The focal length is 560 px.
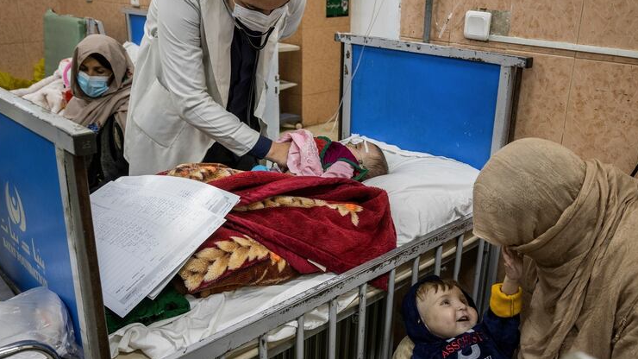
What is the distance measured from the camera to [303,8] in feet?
7.55

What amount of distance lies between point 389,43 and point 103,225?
1.35 meters

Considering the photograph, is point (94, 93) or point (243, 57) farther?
point (94, 93)

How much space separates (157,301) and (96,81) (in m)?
1.94

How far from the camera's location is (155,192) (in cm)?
149

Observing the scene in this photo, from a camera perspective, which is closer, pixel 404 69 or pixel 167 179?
pixel 167 179

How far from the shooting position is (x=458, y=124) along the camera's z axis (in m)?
2.14

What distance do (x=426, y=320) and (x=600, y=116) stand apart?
882 millimetres

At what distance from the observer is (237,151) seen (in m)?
1.95

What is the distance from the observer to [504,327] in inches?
59.2

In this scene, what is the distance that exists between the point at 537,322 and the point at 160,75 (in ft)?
5.00

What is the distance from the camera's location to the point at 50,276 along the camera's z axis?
42.7 inches

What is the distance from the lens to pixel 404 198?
5.90ft

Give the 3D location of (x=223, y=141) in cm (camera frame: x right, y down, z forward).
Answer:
(-33, -13, 194)

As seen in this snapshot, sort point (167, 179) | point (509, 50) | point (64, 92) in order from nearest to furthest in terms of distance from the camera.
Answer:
point (167, 179) → point (509, 50) → point (64, 92)

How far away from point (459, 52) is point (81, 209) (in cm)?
151

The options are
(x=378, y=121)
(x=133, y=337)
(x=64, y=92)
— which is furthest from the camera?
(x=64, y=92)

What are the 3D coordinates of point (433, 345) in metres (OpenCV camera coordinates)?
(0.32, 0.47, 1.57)

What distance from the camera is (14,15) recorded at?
501 cm

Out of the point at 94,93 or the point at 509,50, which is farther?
the point at 94,93

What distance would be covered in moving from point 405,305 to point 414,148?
34.4 inches

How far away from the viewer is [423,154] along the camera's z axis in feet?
7.43

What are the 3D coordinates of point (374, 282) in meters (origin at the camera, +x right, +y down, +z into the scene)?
(0.15, 0.28, 1.53)
